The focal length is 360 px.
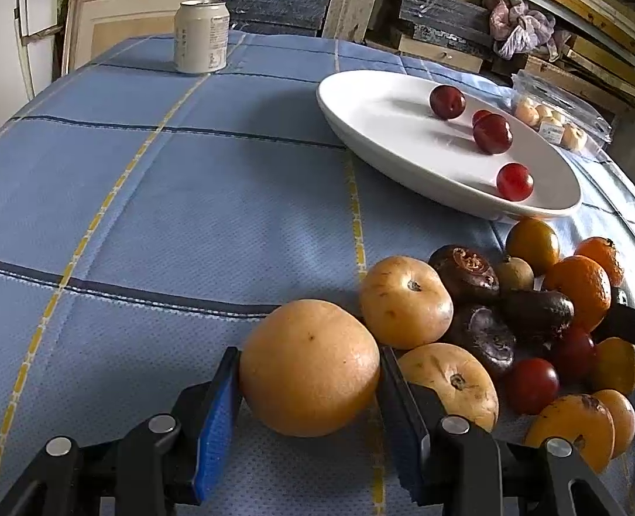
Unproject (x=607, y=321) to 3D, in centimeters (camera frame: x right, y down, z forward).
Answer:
(17.9, 3.8, 16.6)

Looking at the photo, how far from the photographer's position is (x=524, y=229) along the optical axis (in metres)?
0.202

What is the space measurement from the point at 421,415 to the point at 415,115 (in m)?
0.338

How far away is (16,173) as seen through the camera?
0.632 feet

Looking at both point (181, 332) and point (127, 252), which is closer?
point (181, 332)

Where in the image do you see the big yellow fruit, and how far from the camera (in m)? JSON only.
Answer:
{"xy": [309, 368], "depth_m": 0.096}

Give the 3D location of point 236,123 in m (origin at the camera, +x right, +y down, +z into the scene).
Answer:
(-0.068, -0.114, 0.285)

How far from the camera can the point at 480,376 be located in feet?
0.394

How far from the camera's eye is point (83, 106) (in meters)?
0.273

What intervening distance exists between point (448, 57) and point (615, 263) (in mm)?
1281

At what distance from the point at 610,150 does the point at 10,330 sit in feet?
6.272

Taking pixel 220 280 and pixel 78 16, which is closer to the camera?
pixel 220 280

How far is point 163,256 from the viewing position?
0.175 metres

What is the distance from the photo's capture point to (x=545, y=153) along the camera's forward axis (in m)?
0.314

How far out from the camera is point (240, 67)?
0.402m

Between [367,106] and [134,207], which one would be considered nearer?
[134,207]

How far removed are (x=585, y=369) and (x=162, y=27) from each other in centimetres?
139.9

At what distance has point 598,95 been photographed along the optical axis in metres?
1.070
